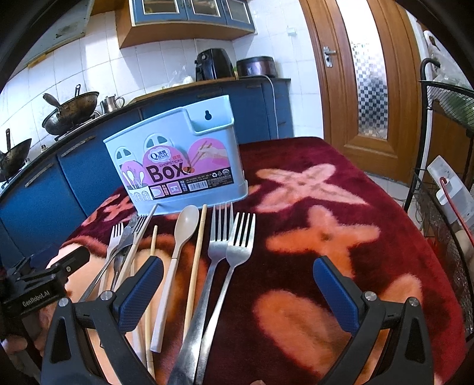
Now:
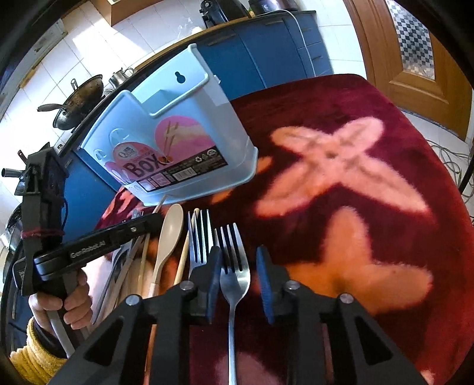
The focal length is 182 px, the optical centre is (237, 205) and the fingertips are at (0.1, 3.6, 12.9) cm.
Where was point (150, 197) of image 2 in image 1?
[150, 206]
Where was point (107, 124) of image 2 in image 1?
[149, 128]
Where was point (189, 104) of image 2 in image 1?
[223, 134]
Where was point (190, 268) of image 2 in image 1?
[210, 246]
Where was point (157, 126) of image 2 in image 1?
[195, 142]
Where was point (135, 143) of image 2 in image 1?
[172, 149]
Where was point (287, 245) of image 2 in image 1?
[285, 224]
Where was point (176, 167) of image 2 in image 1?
[193, 178]
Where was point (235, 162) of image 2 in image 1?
[238, 182]
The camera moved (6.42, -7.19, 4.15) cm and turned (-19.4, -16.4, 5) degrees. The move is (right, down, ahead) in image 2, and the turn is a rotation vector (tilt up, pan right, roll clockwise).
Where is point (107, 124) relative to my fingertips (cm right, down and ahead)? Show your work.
Same point in image 1: (149, 128)
Lens distortion: too large to triangulate
Estimated depth ≈ 13.1 cm
Right of the camera ≈ -12.7 cm
Down from the camera ≈ -8.0 cm
Offset = (right, down, depth) - fingertips = (-12.7, -8.0, 13.1) - (0.1, 3.6, 12.9) = (-12.8, -11.6, 0.2) cm
Between the fingers? no
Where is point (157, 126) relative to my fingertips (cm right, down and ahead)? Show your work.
Same point in image 1: (195, 142)
Lens distortion: too large to triangulate
Estimated depth ≈ 13.5 cm
Right of the camera ≈ -6.9 cm
Down from the camera ≈ -6.8 cm
Offset = (right, down, depth) - fingertips = (-6.9, -6.8, 13.5) - (0.1, 3.6, 12.9) = (-7.0, -10.4, 0.6) cm
Between the fingers? no
